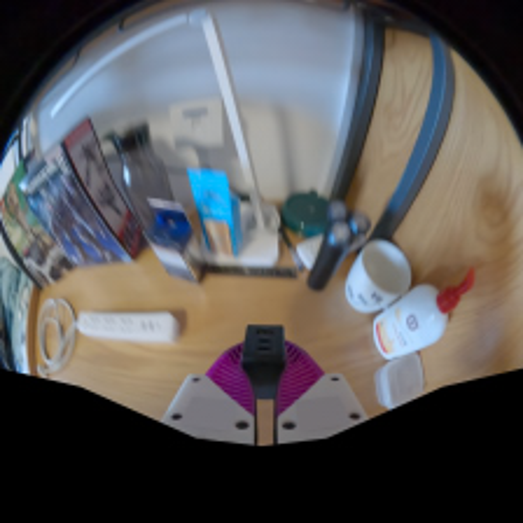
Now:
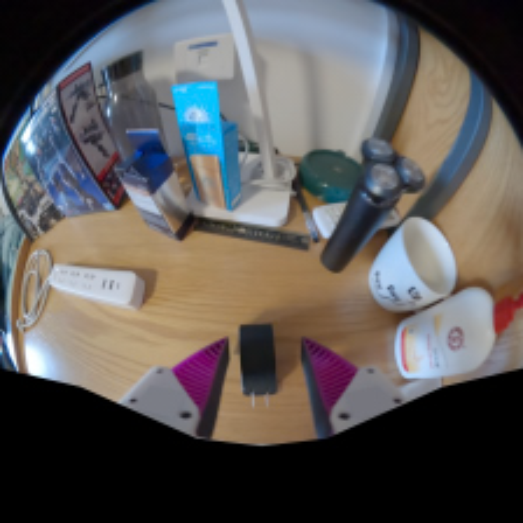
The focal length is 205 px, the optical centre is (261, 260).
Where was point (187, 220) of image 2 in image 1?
[203, 268]
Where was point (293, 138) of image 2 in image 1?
[272, 185]
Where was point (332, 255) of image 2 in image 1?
[315, 281]
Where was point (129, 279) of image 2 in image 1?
[167, 319]
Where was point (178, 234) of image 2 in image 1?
[198, 280]
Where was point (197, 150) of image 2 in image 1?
[210, 217]
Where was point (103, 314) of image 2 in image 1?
[143, 349]
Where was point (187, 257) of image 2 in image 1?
[208, 297]
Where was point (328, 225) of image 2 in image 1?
[308, 257]
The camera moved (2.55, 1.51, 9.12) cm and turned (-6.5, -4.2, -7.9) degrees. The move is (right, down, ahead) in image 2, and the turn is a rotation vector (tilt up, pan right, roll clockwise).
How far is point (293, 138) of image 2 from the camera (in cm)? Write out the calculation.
In image 1: (272, 185)
Lens distortion: too large to triangulate
Depth ~ 34.1 cm
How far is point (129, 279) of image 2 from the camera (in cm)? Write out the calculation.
In image 1: (167, 319)
Lens distortion: too large to triangulate
Depth ~ 20.4 cm
